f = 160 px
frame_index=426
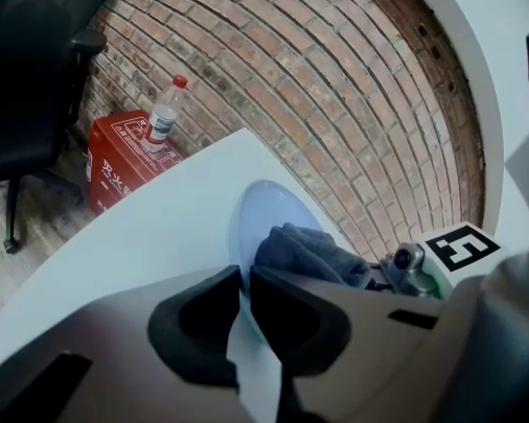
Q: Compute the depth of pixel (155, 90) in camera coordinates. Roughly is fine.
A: 14 inches.
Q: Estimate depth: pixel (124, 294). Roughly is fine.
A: 3 inches.
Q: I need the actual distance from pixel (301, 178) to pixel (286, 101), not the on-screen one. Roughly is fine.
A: 9 inches.
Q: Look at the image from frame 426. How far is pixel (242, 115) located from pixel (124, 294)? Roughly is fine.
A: 18 inches.
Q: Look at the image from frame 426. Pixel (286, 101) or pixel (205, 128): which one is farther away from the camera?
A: Pixel (205, 128).
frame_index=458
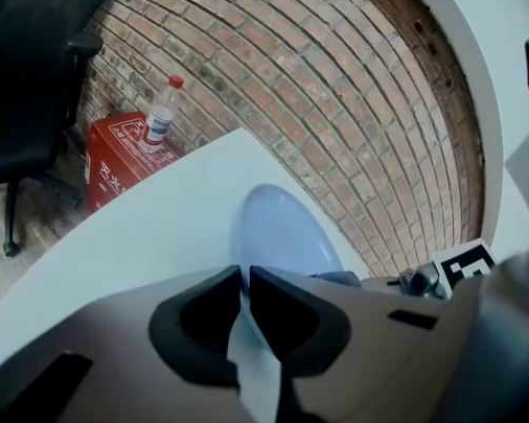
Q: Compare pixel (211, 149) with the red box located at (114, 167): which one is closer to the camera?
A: Pixel (211, 149).
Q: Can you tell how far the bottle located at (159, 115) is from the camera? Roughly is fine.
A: 11 inches.
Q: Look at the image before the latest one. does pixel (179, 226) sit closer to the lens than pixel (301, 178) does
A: Yes.
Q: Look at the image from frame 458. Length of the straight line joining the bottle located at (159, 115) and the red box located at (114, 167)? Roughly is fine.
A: 8 inches.
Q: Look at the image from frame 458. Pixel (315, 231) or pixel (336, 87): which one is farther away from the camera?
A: Pixel (336, 87).
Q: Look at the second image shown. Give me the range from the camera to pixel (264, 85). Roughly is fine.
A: 13 inches.
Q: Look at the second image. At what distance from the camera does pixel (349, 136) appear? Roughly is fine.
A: 16 inches.
